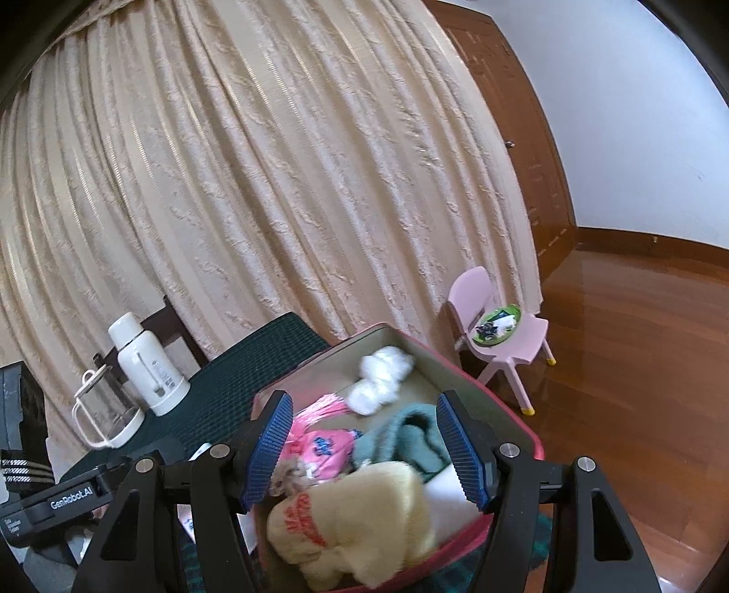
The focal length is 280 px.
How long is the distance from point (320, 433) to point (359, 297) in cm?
71.7

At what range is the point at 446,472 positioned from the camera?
0.157m

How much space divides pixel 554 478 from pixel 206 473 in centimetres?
10.2

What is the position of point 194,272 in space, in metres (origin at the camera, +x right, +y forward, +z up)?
(-0.518, 0.734, 0.146)

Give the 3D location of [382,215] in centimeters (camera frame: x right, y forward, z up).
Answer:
(6.0, 91.4, 35.7)

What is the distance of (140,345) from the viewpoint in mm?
480

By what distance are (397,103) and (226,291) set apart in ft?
2.908

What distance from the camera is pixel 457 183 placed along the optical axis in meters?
0.984

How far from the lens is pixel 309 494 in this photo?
14.6cm

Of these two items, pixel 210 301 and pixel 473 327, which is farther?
pixel 473 327

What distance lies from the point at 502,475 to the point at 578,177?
236.6 centimetres

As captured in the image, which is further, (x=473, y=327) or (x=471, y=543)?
(x=473, y=327)

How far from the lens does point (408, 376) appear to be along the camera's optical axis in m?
0.307

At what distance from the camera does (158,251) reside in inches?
23.34

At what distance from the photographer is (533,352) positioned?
845 millimetres

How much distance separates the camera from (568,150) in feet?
4.544

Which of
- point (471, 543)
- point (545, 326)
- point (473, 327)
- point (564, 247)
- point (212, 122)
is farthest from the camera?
point (564, 247)
